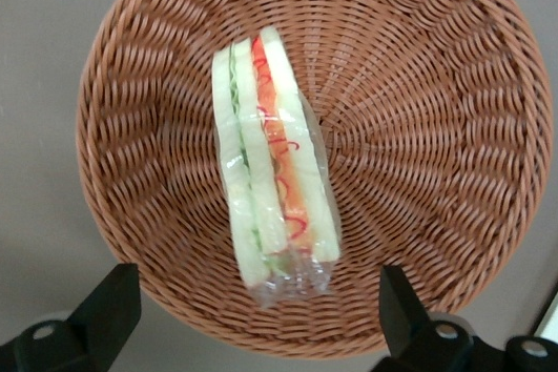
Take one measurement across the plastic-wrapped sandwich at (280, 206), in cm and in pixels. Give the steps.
Physical span ~ 15.2 cm
Edge pixels: (247, 39), (299, 297)
Span in pixels = sqrt((299 - 247)**2 + (297 - 39)**2) = 263 px
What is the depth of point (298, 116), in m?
0.216
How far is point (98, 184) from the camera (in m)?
0.256
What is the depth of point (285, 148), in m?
0.209
